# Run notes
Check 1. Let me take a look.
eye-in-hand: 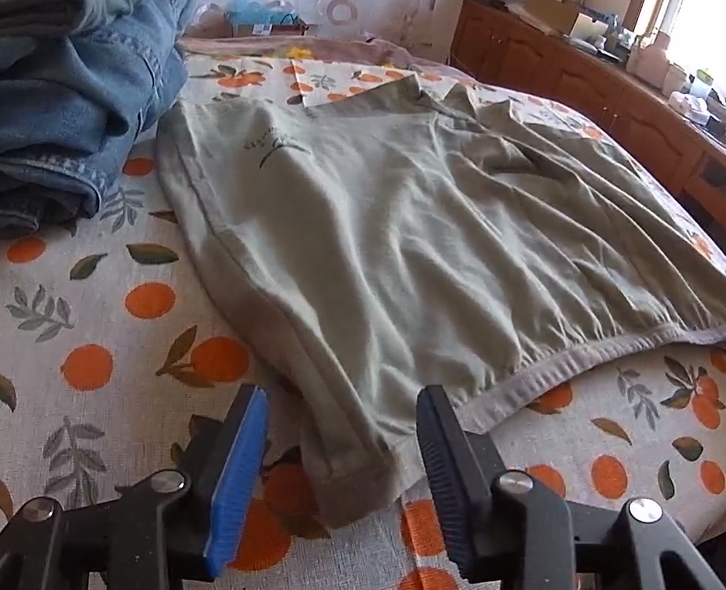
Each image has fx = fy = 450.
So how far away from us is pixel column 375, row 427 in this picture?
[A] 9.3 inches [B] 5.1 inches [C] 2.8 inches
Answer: B
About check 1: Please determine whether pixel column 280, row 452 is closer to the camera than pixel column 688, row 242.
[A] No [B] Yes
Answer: B
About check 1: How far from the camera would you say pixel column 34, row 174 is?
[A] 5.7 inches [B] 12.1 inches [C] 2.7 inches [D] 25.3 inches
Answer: A
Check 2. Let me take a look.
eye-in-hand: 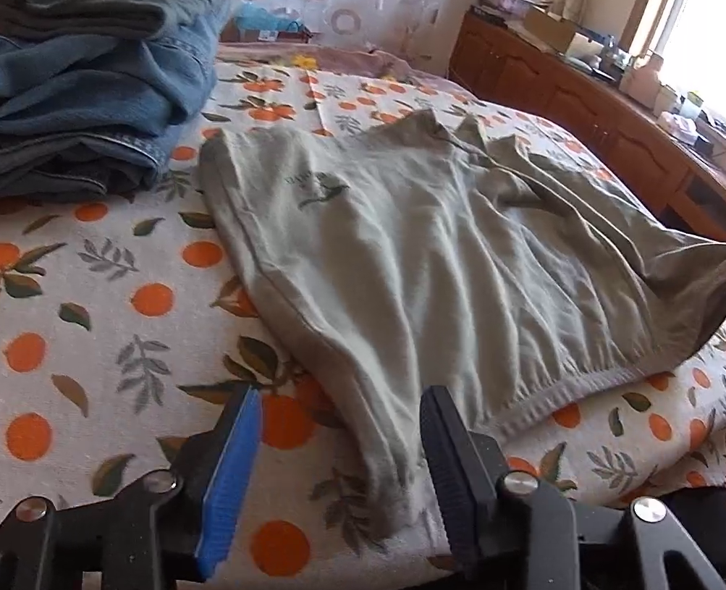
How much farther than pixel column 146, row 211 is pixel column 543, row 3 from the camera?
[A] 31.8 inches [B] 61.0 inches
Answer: B
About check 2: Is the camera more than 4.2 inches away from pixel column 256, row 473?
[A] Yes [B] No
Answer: A
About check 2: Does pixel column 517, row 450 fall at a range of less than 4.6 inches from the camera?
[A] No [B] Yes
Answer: A
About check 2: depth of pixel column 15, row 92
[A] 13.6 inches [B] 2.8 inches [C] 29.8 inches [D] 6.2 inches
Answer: D
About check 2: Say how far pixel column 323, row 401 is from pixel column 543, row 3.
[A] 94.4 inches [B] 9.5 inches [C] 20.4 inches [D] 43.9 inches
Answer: A
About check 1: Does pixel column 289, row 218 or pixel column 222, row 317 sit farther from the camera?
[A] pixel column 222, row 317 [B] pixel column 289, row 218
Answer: B
